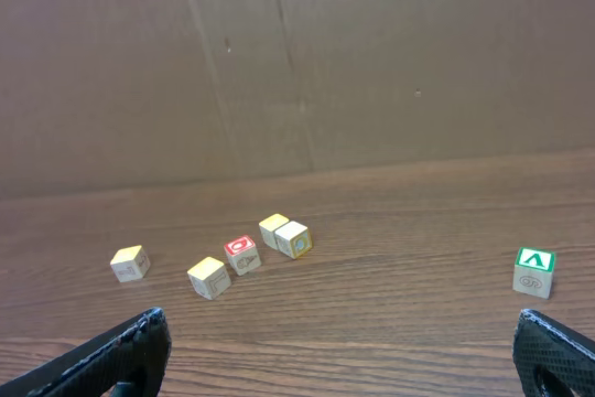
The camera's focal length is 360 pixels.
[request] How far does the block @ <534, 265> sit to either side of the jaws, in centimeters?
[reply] Close to 16.9 cm right.
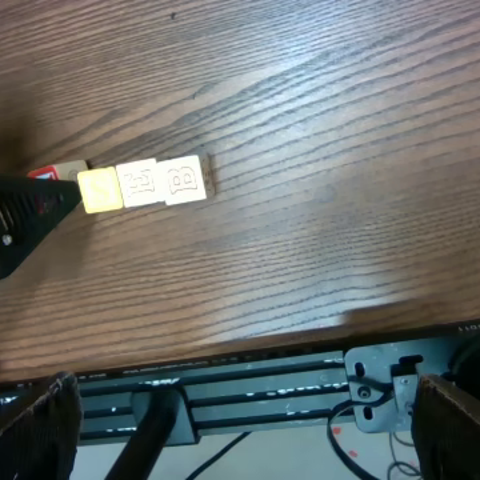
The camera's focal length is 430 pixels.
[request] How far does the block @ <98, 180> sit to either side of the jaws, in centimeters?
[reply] Close to 10.5 cm left.
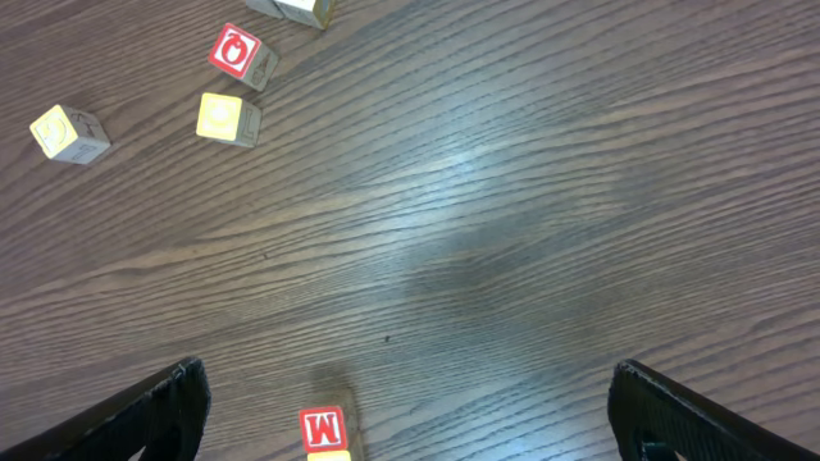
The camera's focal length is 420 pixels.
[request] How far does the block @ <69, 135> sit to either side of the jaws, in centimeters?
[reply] Close to 24.7 cm left.
